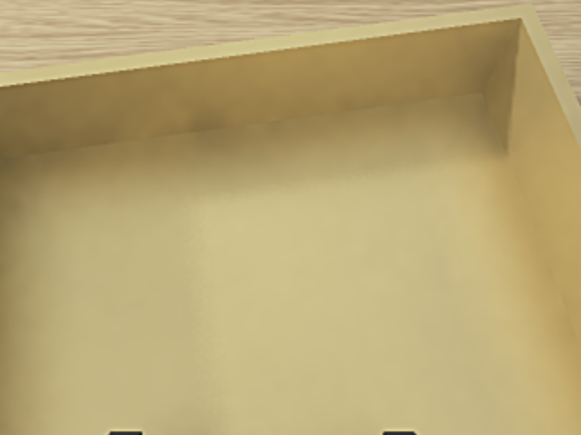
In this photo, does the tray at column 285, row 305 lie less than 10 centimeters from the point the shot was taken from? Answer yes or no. No
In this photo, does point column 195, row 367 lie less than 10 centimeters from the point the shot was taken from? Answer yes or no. No
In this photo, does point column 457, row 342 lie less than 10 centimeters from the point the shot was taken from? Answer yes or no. No
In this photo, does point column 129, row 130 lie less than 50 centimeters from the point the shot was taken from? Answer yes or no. Yes
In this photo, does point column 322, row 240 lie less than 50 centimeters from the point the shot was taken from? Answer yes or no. Yes
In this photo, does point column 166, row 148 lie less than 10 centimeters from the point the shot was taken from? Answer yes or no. No
